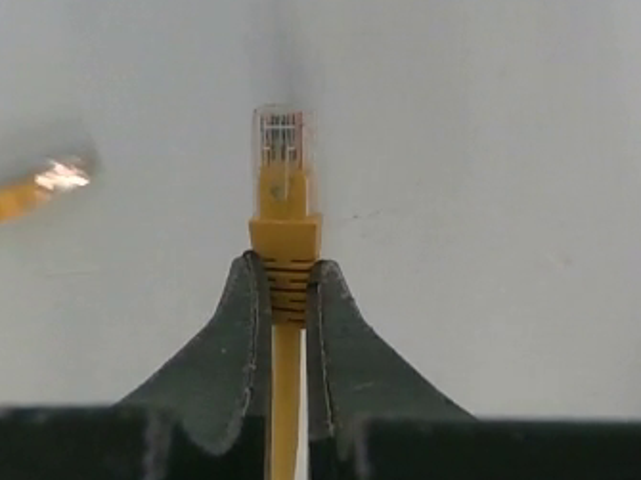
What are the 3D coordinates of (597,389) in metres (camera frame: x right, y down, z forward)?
(0.085, 0.045, 0.234)

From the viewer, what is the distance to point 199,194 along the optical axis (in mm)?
228

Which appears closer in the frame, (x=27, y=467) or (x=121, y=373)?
(x=27, y=467)

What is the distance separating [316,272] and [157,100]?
113mm

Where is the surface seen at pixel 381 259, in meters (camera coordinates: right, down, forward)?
(0.018, 0.006, 0.230)

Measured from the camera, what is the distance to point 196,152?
226mm

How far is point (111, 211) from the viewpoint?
9.07 inches

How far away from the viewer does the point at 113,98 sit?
0.224 metres

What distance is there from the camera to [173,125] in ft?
0.737

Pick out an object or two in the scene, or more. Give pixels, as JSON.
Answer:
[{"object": "yellow plug", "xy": [282, 176]}]

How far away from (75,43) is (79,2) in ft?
0.040

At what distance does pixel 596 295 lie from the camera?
0.228 meters

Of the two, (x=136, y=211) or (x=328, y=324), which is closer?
(x=328, y=324)

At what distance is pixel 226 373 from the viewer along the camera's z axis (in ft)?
0.294

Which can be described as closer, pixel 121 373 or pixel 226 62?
pixel 226 62

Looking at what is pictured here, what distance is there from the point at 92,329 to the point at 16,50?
0.090 meters

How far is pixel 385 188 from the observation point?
225 mm

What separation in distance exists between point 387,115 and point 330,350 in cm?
13.6
